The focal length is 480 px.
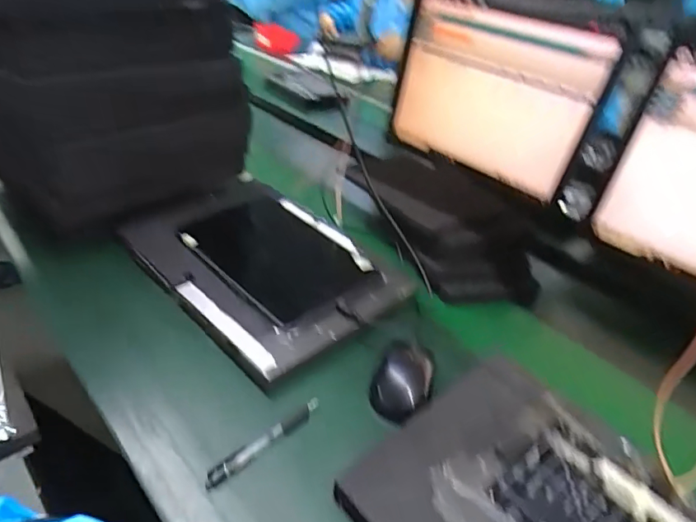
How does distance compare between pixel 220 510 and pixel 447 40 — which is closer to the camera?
pixel 220 510

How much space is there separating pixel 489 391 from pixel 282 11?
6.038 ft

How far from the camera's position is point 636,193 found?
703 millimetres

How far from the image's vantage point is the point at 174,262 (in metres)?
0.623

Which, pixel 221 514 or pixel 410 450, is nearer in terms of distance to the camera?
pixel 221 514

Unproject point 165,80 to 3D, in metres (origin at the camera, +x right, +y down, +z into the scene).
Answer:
(-0.243, -0.240, 0.622)

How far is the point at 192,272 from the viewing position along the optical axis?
606 mm

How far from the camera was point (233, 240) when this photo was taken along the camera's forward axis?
0.667m

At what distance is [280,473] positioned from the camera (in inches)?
17.29

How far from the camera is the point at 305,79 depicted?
1.374 meters

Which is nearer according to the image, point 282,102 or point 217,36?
point 217,36

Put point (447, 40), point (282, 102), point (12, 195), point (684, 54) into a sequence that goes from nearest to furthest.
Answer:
point (684, 54) < point (12, 195) < point (447, 40) < point (282, 102)

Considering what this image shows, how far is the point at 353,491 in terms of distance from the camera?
42.8 centimetres

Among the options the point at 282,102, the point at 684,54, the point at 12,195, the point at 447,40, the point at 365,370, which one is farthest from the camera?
the point at 282,102

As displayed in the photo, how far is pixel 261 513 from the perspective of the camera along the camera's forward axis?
41.3cm

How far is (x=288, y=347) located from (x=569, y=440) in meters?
0.292

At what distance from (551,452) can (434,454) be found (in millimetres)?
114

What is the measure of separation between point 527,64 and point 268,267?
60.3cm

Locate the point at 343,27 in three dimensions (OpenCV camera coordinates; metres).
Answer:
(-0.021, -0.841, 1.748)

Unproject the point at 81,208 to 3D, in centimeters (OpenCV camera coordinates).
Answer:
(-37.7, -7.4, 65.0)

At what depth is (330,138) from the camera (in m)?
1.154

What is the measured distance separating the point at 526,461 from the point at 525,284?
30.8 centimetres

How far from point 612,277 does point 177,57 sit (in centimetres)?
82.4
